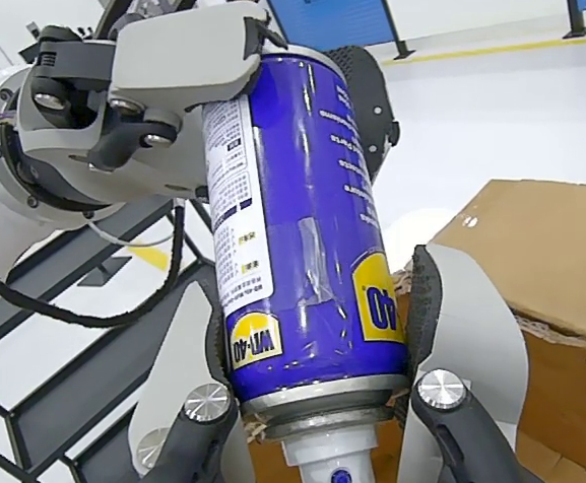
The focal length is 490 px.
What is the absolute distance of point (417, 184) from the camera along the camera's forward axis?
2.227 m

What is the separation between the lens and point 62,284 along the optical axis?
3.909 feet

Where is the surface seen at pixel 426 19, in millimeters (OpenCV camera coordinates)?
(956, -1655, 3658)

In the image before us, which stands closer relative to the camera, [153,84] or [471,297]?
[471,297]

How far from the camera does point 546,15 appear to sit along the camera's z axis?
116.69 inches

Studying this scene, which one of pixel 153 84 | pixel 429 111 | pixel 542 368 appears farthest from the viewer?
pixel 429 111

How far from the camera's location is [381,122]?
0.525 feet

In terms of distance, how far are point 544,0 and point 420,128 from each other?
4.138 ft

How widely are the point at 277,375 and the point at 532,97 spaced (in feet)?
8.877

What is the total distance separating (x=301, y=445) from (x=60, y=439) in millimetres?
1469

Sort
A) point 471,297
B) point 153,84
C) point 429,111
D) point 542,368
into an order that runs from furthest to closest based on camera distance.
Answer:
point 429,111 > point 542,368 > point 153,84 > point 471,297

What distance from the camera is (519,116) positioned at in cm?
231.4

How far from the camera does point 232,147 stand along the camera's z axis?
0.122m

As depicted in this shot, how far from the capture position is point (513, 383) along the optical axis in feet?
0.299

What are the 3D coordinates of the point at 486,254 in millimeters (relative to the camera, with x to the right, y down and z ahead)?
(136, 11, 339)

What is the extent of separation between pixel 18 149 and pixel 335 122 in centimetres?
17.3

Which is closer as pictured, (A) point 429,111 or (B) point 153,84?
(B) point 153,84

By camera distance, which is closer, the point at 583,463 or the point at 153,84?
the point at 153,84

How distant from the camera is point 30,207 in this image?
248mm

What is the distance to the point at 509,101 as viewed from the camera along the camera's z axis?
97.87 inches

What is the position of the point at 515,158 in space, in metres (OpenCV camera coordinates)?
(0.932, -0.351, 2.018)

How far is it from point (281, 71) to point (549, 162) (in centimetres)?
205.8
